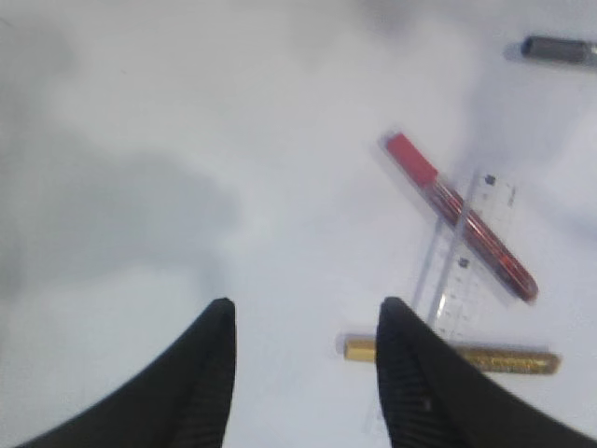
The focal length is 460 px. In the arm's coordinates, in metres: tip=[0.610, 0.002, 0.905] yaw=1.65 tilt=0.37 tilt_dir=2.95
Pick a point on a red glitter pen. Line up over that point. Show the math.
Red glitter pen: at (446, 201)
Where the gripper would land: (279, 261)
Gap right in the image: about 0.094 m
Gap up in the image: about 0.035 m
Image right, in the arm's axes = (cos(yaw), sin(yaw)) = (cos(1.65), sin(1.65)) = (-0.079, 0.997)
Image up, in the arm's axes = (-sin(yaw), cos(yaw)) = (-0.997, -0.079)
Move = gap right * image right + gap up * image up = 0.094 * (-0.079, 0.997) + 0.035 * (-0.997, -0.079) = (-0.042, 0.091) m
New position = tip + move = (0.610, 0.002) + (-0.042, 0.091) = (0.568, 0.093) m
Length of the move = sqrt((-0.042)^2 + 0.091^2) = 0.100 m
Lined up before moving (within 0.02 m)? 0.100 >= 0.02, so no
